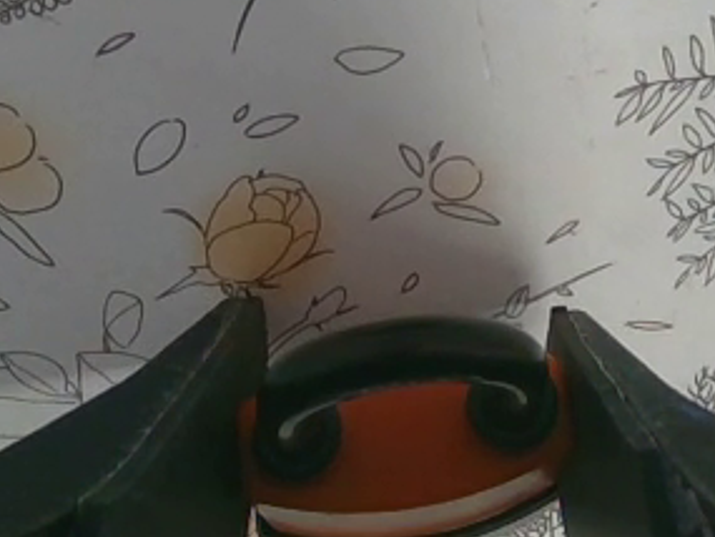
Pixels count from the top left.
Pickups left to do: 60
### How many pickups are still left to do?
60 pickups

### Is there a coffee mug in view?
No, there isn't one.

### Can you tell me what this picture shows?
Dark gripper fingers are around an orange object with a black curved top, over a pale surface printed with line-drawn flowers and leaves.

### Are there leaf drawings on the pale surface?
Yes, there are.

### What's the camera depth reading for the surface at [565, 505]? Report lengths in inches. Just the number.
5.2

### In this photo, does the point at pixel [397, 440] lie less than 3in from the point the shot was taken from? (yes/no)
no

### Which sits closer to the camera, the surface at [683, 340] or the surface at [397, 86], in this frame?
surface at [397, 86]

